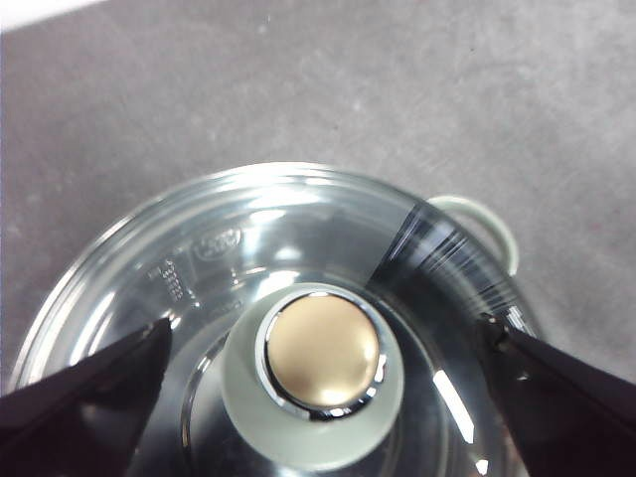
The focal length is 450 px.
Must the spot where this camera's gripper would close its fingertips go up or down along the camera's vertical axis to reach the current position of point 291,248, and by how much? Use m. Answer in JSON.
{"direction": "up", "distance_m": 0.021}

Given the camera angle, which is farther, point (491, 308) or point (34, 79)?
point (34, 79)

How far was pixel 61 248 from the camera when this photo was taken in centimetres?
36.6

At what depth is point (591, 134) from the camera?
0.507m

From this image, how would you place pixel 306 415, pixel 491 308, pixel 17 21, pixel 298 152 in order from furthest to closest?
pixel 17 21, pixel 298 152, pixel 491 308, pixel 306 415

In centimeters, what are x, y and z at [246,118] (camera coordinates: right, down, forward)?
(-7.6, -11.8, 44.2)

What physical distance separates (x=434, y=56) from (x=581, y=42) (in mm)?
214

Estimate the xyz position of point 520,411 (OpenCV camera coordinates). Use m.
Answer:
(0.047, 0.042, 0.109)

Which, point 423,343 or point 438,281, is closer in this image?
point 438,281

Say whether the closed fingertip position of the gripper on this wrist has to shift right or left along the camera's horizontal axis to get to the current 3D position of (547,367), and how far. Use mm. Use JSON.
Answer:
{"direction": "right", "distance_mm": 48}

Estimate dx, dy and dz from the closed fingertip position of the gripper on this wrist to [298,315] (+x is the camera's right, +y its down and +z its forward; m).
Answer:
(-0.009, 0.001, 0.029)

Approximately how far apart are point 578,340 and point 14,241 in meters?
0.472

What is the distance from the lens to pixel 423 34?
55.6cm

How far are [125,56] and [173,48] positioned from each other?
0.048m

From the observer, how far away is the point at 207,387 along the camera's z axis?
28.3 cm

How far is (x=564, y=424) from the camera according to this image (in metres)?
0.093

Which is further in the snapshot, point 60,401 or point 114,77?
point 114,77

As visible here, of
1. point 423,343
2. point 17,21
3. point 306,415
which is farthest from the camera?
point 17,21

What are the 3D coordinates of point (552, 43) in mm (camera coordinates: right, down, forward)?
(290, -251, 581)

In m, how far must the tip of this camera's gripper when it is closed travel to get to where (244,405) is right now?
0.059

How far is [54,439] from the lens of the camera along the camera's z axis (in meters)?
0.082

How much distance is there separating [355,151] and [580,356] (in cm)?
26.8

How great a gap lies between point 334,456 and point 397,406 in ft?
0.100

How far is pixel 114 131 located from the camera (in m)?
0.411

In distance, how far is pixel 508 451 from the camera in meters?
0.220

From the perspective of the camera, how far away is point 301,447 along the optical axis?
165 millimetres

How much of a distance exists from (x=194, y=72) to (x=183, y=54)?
0.095 ft
